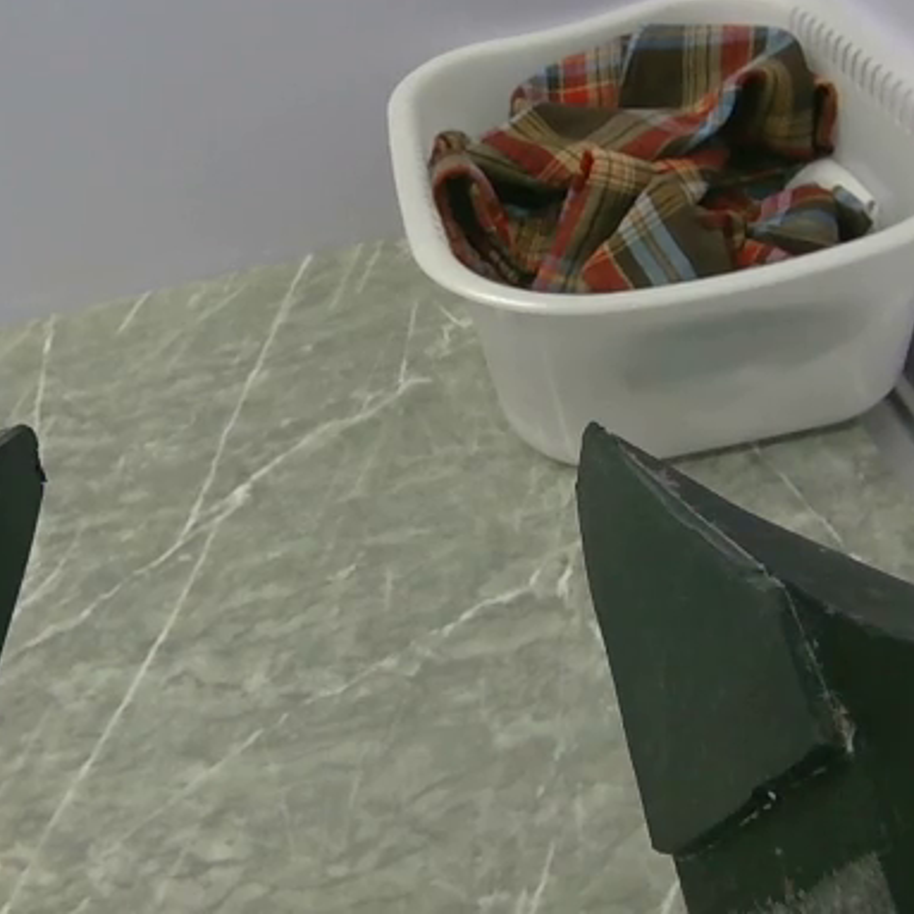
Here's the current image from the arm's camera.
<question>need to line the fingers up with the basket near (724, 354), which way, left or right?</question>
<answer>right</answer>
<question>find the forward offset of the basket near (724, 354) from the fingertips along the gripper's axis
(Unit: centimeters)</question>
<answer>about 21.6 cm</answer>
